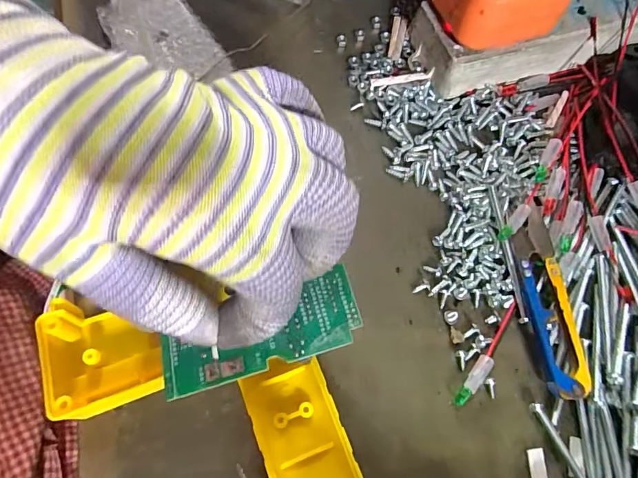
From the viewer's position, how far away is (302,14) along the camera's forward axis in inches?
11.25

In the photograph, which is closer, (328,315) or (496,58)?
(328,315)

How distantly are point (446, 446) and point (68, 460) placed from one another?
0.692ft

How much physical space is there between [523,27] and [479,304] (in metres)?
0.145

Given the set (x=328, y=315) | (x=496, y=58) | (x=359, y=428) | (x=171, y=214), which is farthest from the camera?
(x=496, y=58)

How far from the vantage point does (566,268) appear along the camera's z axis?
0.719ft

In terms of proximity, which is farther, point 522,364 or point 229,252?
point 522,364

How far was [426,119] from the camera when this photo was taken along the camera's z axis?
253mm

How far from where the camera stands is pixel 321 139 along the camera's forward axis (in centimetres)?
15.5

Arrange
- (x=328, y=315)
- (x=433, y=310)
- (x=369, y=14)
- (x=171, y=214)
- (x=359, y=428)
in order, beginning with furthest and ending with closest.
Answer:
(x=369, y=14)
(x=433, y=310)
(x=359, y=428)
(x=328, y=315)
(x=171, y=214)

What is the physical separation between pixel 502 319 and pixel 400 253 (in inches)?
2.36

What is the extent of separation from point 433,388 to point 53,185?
0.175 m

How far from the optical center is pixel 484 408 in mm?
198

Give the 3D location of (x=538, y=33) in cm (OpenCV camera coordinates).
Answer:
(11.8, -11.0, 22.6)

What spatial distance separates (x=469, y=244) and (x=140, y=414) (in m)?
0.181

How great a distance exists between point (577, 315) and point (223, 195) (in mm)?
187

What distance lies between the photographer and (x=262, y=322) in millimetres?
147

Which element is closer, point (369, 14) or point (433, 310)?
point (433, 310)

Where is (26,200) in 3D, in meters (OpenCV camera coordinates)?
(-0.074, -0.010, 0.107)

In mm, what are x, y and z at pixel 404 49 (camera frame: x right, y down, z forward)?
(55, -122, 272)

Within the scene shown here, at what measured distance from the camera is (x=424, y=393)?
0.198 metres

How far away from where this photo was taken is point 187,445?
0.186 meters

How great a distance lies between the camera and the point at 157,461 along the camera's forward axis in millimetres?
184
